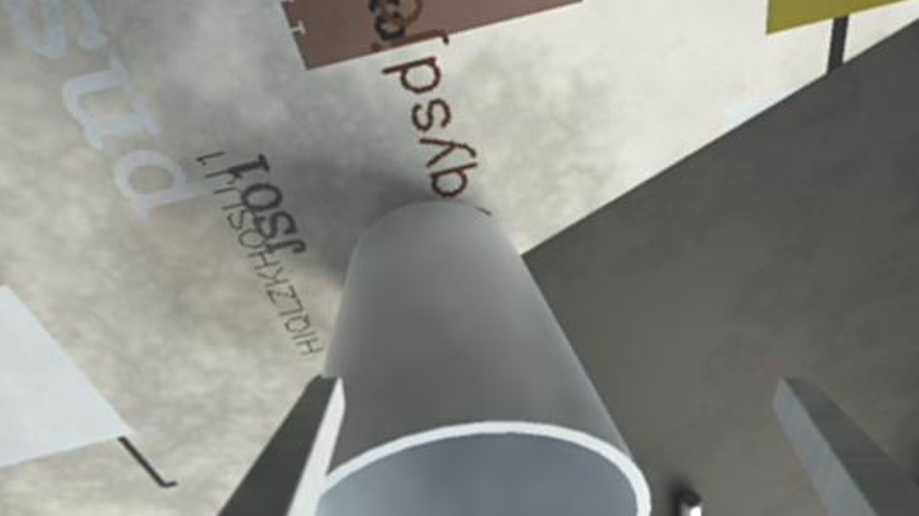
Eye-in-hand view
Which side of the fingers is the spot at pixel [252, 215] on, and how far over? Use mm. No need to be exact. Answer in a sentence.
Laterally, the spot at pixel [252, 215] lies away from the gripper tips by 90 mm to the left.
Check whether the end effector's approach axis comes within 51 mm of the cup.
Yep.
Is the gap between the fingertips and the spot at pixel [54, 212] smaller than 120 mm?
Nope.
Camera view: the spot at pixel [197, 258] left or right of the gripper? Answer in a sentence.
Relative to the end effector, the spot at pixel [197, 258] falls on the left.
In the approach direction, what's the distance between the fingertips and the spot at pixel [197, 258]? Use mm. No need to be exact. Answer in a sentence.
The forward distance from the fingertips along the approach axis to the spot at pixel [197, 258] is 112 mm.
